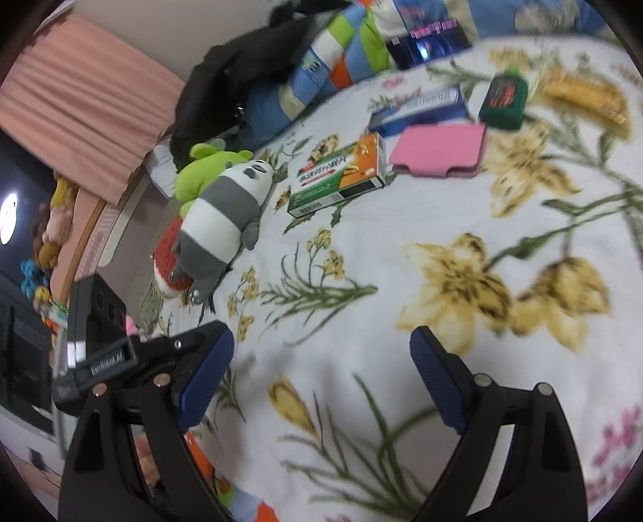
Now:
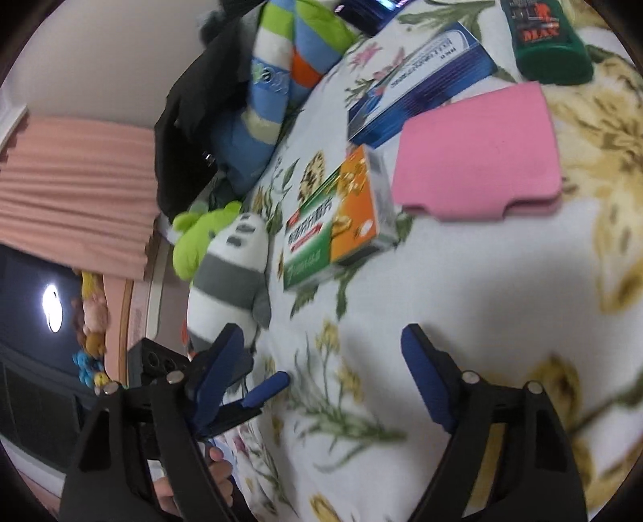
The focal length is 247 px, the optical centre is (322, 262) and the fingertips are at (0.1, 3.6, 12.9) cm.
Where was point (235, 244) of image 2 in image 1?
[249, 176]
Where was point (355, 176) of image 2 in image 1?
[368, 147]
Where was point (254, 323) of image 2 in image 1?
[239, 243]
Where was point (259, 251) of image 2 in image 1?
[264, 189]
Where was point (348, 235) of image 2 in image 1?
[356, 174]
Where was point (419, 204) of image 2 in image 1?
[405, 165]
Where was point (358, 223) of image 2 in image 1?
[365, 169]
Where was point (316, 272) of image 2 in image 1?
[322, 197]
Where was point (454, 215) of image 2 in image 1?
[421, 172]
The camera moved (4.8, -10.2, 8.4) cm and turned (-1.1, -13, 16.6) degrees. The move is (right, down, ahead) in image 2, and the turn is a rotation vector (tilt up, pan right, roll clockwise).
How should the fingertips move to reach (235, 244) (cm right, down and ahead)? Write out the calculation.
In image 1: (249, 176)
Lens distortion: too large to triangulate
Estimated depth ≈ 33.0 cm
Right of the camera ≈ -12.2 cm
Down from the camera ≈ -2.6 cm
From the fingertips = (right, down, depth) - fingertips = (-12.2, -2.6, 33.0) - (0.1, 3.6, 12.9) = (-12.3, -6.2, 20.1) cm
If I closed now, would that point be between the fingertips? no
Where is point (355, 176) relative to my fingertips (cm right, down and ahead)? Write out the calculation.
In image 1: (368, 147)
Lens distortion: too large to triangulate
Estimated depth ≈ 17.8 cm
Right of the camera ≈ 2.5 cm
Down from the camera ≈ -6.5 cm
From the fingertips = (right, down, depth) - fingertips = (2.5, -6.5, 17.8) - (0.1, 3.6, 12.9) = (2.4, -10.1, 4.9) cm
If I closed now, would that point be between the fingertips? no
